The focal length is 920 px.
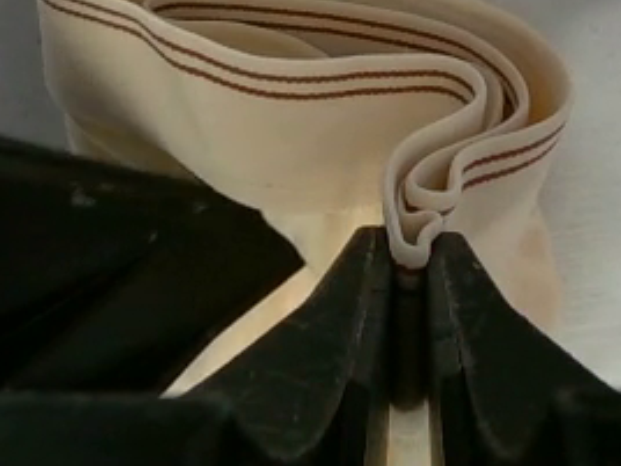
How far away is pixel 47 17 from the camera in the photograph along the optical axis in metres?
0.173

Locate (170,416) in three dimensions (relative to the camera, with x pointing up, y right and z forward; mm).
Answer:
(-7, -5, 36)

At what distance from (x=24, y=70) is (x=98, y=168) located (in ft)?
0.154

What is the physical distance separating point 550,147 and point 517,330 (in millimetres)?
73

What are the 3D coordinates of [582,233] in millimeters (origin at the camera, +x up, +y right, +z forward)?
(0, 65, 214)

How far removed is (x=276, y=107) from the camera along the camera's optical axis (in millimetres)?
165

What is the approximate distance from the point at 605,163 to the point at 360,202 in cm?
6.4

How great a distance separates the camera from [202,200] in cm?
18.3

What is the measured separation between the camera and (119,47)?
170 mm

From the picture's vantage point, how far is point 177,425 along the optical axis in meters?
0.036

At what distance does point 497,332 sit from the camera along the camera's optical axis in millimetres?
98

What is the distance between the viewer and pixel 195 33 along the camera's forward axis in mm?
181

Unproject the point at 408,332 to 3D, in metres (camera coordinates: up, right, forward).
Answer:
(-0.014, 0.015, 0.136)

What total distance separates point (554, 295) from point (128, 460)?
200mm

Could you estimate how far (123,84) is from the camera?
176 millimetres

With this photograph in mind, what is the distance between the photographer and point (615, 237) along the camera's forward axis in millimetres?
214

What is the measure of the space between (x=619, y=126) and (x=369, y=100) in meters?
0.067
